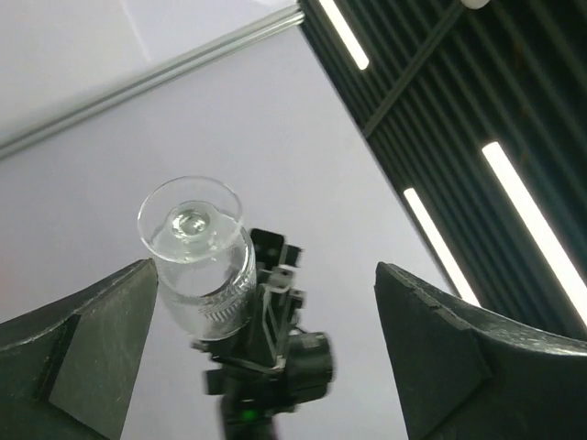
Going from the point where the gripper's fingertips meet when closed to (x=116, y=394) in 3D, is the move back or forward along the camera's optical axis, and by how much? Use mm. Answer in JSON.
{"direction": "back", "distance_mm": 40}

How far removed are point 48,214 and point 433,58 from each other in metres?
2.326

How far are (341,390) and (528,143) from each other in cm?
188.5

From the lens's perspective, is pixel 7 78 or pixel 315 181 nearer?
pixel 7 78

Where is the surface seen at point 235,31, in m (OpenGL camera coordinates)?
(-0.131, 0.423, -0.879)

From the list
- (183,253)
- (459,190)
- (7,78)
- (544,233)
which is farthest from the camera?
(459,190)

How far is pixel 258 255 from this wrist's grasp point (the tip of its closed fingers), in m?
0.277

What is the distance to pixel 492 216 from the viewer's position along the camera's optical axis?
2616 millimetres

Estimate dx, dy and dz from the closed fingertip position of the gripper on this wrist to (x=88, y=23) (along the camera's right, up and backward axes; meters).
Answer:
(-0.336, 0.352, -0.498)

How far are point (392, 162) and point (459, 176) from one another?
75.0 cm

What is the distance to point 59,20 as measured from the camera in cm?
61.0

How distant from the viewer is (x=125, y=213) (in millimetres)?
827

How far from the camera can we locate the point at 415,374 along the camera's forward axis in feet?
0.365

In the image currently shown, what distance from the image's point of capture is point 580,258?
215.8cm

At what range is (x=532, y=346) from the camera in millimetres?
70

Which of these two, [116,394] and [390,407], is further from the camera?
[390,407]

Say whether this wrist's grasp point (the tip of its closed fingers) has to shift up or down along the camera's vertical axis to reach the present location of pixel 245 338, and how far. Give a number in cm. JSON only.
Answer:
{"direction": "down", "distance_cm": 7.6}

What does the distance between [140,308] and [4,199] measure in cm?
88.2

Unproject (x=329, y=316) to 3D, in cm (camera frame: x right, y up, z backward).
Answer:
(7.5, -20.4, -84.0)

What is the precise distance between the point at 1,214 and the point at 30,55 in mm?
354

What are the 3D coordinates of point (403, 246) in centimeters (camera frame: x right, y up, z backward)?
(24.0, -5.7, -88.6)

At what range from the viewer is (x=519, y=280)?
264.0 cm

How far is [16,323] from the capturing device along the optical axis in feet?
0.277

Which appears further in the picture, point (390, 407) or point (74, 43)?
point (390, 407)

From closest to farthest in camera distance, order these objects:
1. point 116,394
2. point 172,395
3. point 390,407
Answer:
point 116,394 < point 172,395 < point 390,407

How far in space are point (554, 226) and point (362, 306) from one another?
1.877 m

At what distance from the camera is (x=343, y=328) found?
0.840 meters
